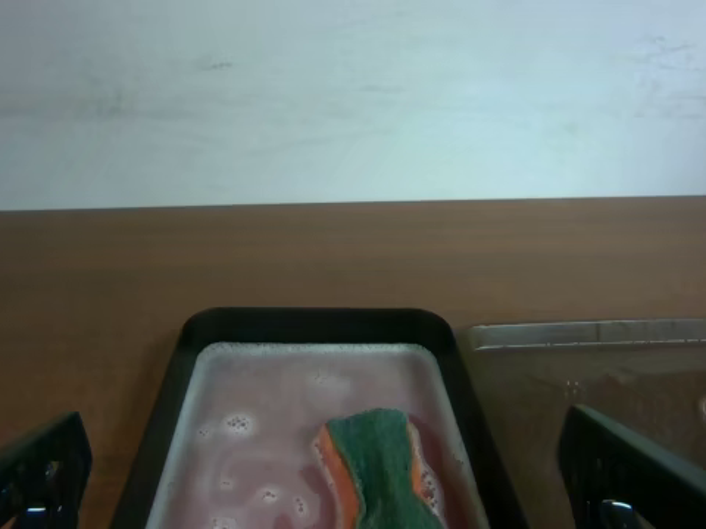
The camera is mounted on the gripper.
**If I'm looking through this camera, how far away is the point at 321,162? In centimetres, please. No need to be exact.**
60

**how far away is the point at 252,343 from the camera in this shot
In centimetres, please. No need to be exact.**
36

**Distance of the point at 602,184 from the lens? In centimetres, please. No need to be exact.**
69

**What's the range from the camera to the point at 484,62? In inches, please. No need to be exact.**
23

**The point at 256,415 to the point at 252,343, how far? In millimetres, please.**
68

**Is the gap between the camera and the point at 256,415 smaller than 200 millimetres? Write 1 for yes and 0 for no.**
0

